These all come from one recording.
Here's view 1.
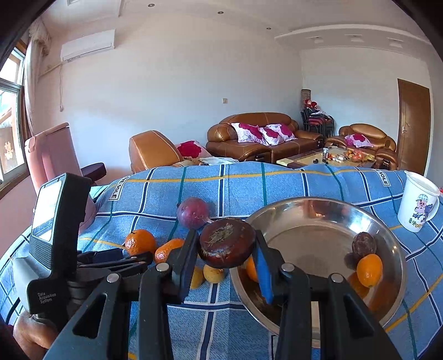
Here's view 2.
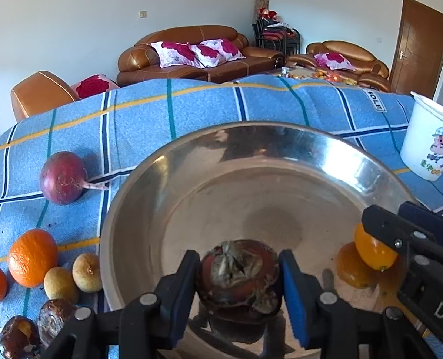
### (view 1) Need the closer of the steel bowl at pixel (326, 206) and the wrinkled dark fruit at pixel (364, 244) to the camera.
the wrinkled dark fruit

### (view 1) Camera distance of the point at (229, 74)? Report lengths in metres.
about 2.43 meters

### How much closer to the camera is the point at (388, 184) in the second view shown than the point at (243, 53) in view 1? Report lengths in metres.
2.24 meters

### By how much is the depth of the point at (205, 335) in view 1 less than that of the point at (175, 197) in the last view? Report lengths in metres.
0.07 meters

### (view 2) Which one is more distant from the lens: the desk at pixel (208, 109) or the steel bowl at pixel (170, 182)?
the desk

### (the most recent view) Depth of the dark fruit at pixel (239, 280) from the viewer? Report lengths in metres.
about 0.09 meters

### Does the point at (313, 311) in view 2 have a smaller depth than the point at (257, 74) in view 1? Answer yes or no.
yes

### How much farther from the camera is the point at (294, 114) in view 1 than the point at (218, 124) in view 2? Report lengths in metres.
3.33 meters

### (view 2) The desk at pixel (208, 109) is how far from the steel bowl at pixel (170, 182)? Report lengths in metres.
about 0.10 meters

